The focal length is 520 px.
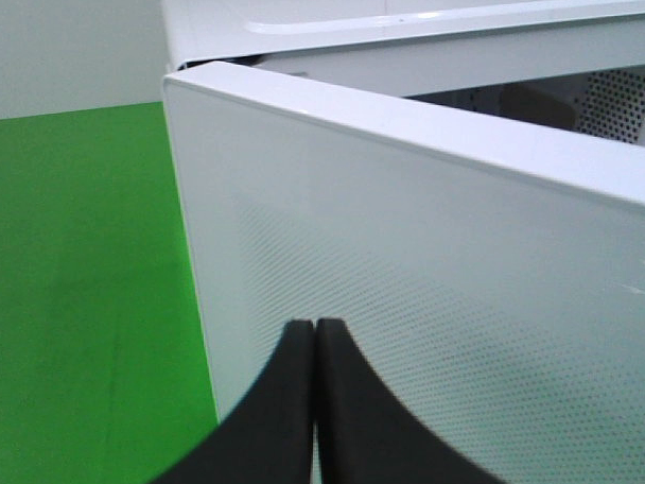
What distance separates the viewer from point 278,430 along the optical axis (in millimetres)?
76

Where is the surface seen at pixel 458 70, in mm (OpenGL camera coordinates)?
(66, 83, -253)

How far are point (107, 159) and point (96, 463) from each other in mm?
550

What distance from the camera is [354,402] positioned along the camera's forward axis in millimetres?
84

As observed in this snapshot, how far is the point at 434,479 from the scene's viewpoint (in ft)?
0.21

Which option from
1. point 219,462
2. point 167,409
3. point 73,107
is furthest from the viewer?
point 73,107

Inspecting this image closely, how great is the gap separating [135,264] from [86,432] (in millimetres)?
212

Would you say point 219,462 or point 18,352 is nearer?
point 219,462

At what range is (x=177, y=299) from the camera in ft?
1.68

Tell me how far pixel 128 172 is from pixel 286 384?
2.424 feet

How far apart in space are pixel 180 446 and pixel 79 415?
91 millimetres

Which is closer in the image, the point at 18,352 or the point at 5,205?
the point at 18,352

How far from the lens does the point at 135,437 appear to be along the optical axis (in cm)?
38.3

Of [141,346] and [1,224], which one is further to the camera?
[1,224]

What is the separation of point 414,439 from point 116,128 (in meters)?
0.95

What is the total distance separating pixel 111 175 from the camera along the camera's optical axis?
0.76m

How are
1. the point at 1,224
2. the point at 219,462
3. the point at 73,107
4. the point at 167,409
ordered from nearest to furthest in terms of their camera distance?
the point at 219,462 → the point at 167,409 → the point at 1,224 → the point at 73,107

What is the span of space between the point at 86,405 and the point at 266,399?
15.07 inches

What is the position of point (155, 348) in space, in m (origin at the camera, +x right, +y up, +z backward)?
(-0.145, -0.092, -0.458)

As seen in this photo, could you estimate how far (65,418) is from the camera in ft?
1.32

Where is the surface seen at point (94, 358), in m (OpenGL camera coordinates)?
(-0.195, -0.099, -0.453)

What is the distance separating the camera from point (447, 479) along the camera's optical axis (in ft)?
0.21

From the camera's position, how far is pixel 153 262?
1.864 ft
